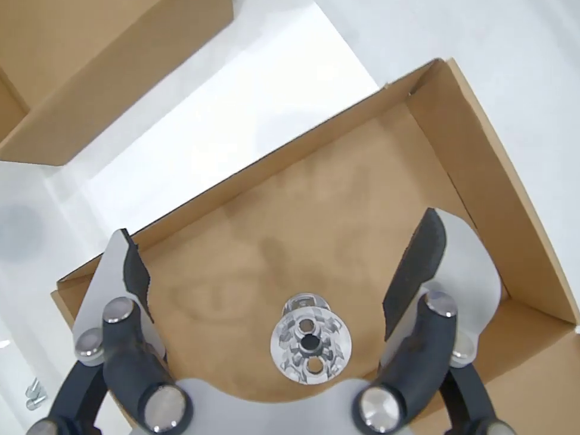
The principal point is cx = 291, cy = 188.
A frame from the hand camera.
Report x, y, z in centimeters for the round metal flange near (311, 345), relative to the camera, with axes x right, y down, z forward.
(1.8, 10.4, 20.4)

